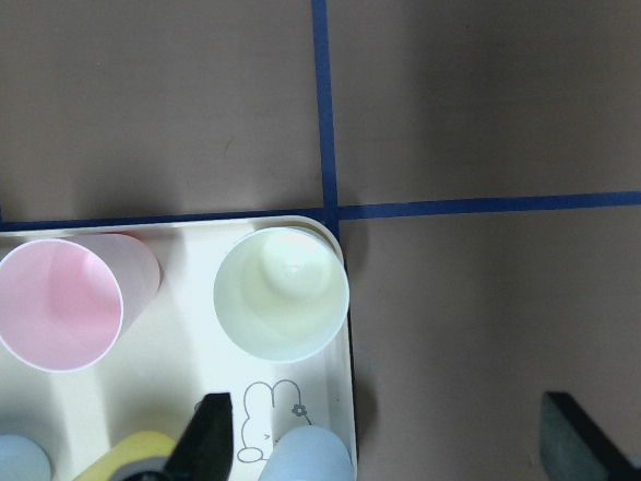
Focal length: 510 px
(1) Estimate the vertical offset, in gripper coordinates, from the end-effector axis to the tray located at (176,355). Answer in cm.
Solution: down 6.4
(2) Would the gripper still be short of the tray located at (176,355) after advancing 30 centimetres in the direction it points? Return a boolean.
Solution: False
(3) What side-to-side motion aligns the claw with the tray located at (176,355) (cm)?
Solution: left 14.2
